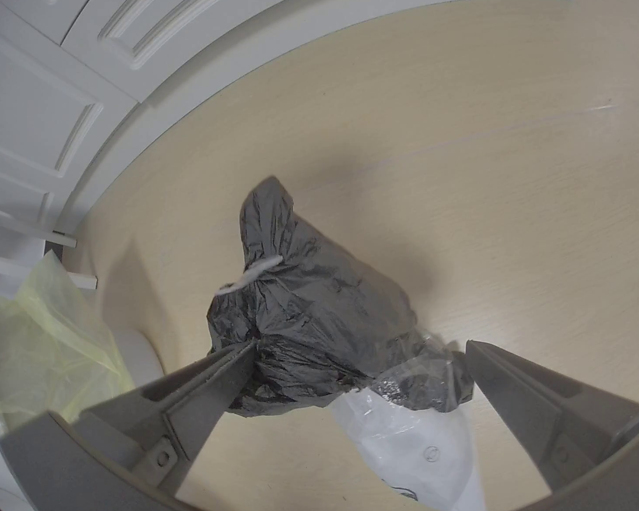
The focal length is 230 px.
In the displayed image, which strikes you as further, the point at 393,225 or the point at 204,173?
the point at 204,173

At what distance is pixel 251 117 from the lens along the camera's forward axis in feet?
0.896

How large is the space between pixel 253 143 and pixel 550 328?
35.9 cm

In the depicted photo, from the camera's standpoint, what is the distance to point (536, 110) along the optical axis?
5.28 inches

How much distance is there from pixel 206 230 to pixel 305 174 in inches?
5.62

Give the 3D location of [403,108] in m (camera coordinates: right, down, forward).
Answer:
(0.082, -0.148, 0.191)

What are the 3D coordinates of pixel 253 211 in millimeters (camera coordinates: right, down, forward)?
(-35, -22, 118)

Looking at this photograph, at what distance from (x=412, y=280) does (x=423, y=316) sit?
29mm

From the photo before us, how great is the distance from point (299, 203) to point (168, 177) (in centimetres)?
26.6

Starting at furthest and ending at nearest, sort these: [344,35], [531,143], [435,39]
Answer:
[344,35] → [435,39] → [531,143]

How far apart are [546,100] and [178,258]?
0.478 m

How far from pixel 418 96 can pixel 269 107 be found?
189mm

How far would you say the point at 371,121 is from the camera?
0.203m

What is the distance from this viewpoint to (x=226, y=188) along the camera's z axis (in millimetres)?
266

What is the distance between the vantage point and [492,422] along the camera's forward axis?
12.6 cm

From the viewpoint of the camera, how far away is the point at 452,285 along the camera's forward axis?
0.512 ft

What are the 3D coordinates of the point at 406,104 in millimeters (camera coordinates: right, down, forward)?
(86, -155, 190)

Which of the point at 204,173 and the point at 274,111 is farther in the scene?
the point at 204,173

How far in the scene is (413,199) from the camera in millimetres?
177

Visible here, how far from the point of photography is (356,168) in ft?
0.662

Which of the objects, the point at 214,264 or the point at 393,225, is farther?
the point at 214,264

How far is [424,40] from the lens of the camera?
0.627 feet

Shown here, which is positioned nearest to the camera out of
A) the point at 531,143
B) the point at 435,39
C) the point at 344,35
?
the point at 531,143
